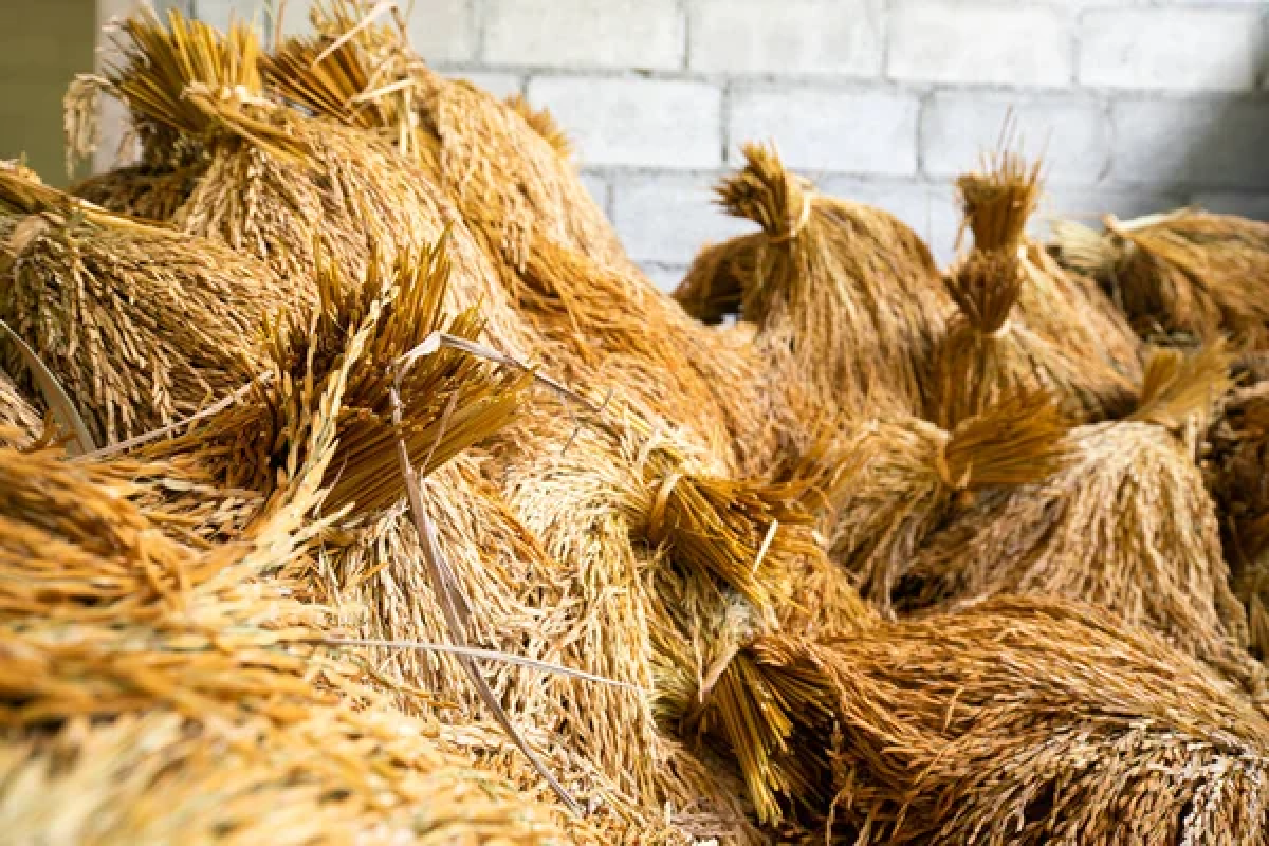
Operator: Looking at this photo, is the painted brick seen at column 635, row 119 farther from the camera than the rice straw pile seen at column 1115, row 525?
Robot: Yes.
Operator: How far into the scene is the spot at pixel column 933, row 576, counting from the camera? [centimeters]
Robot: About 218.6 cm.
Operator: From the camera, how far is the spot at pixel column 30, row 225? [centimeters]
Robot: About 159.8 cm.
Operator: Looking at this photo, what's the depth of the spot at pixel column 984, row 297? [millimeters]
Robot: About 2346 mm.
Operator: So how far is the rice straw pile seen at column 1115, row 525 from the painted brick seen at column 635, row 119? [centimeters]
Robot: About 178.3 cm.
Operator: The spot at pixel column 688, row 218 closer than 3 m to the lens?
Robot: No.
